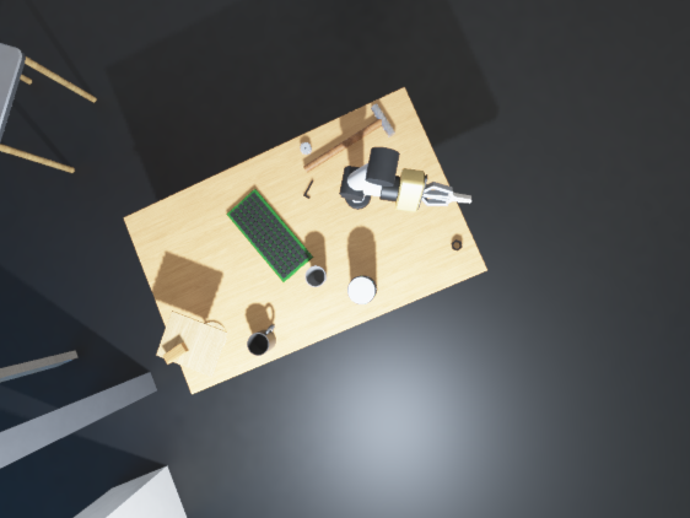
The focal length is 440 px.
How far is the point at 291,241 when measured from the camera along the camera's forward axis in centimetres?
141.6

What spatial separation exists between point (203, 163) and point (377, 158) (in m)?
1.487

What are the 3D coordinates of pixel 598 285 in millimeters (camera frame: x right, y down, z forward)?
(1129, 117, 1937)

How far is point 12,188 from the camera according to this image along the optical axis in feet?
7.453

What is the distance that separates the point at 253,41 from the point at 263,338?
5.033ft

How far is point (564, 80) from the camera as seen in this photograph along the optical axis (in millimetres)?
1983

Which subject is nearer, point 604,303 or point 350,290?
point 350,290

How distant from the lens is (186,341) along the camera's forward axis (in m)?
1.299

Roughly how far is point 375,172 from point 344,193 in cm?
18.1

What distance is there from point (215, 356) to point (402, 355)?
3.256 feet

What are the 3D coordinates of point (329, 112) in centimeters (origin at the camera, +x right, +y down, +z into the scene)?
(-7.5, -70.9, 209.9)

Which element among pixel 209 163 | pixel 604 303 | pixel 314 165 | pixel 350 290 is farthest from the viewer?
pixel 209 163

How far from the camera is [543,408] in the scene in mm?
1946

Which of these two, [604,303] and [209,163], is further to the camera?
[209,163]

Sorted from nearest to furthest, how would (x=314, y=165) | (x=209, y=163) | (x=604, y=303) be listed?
(x=314, y=165)
(x=604, y=303)
(x=209, y=163)

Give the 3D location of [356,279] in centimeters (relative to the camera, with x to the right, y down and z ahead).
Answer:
(3.3, 5.9, 127.7)

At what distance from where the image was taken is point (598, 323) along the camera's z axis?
193.2 centimetres

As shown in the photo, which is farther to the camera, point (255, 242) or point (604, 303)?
point (604, 303)

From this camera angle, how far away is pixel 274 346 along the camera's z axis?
1.424 m

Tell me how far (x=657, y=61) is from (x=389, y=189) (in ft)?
5.592

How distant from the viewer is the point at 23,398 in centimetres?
222.5

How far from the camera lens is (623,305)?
1923mm

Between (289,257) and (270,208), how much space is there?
0.570ft
